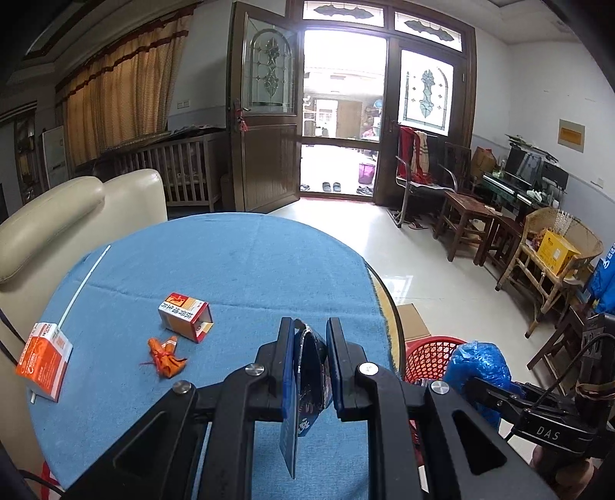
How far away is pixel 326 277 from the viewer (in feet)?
1.64

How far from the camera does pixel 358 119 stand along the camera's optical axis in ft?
7.79

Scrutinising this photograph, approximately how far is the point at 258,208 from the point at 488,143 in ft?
9.59

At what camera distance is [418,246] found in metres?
1.91

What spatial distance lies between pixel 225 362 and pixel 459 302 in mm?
1511

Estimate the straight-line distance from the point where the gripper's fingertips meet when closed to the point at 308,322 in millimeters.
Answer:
272

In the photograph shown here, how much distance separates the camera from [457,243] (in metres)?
1.65

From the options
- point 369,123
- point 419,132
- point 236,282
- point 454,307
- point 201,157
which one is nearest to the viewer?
point 236,282

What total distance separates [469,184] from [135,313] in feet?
10.33

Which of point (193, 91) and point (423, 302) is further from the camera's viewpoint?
point (193, 91)

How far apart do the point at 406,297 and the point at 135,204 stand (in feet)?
4.95

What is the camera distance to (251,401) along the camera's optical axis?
0.06m

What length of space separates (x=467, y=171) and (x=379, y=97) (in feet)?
4.50

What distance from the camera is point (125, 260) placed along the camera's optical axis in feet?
1.70

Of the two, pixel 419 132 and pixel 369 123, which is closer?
pixel 419 132

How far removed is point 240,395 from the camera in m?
0.06

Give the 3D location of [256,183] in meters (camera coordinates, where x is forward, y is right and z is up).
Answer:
(2.055, -0.470, 0.741)

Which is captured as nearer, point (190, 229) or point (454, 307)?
point (190, 229)

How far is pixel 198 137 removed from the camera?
66.17 inches

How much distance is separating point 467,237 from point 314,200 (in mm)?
1732

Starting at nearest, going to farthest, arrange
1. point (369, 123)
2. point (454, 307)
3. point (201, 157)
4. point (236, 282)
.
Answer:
point (236, 282), point (454, 307), point (201, 157), point (369, 123)

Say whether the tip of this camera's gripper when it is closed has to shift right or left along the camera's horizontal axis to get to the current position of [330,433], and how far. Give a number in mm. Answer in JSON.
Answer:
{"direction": "right", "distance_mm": 29}

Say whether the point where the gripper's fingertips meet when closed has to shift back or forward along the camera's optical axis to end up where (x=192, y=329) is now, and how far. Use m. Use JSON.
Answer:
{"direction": "forward", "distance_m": 0.194}

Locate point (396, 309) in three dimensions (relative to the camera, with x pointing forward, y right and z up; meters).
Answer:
(0.427, 0.171, -0.088)

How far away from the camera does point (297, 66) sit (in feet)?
5.67

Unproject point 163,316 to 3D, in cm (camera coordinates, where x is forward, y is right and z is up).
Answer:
(33.4, -23.9, -8.7)

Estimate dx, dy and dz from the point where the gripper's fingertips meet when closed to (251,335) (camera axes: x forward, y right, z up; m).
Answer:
(0.235, -0.090, -0.081)
